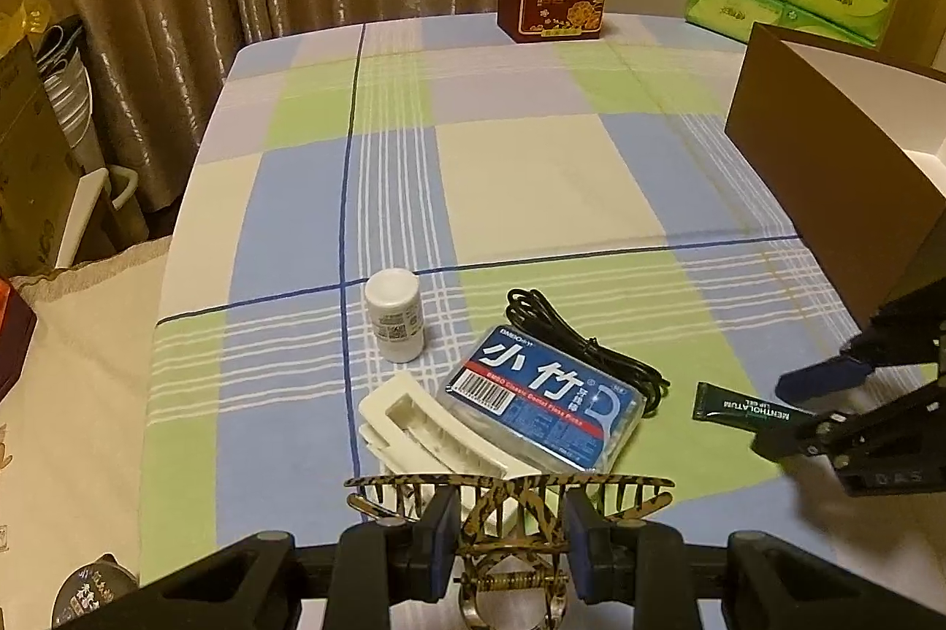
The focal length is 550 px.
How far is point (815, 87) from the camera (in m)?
0.31
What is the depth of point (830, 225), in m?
0.33
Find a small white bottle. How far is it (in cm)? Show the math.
Location: (391, 292)
Opposite edges: (368, 319), (422, 312)
Apparent size = sqrt((422 - 368)^2 + (319 - 312)^2) = 54 px
Actual size: about 2.7 cm
Distance = focal length * actual size / apparent size = 550 * 2.7 / 54 = 27.5 cm
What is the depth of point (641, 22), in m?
0.60
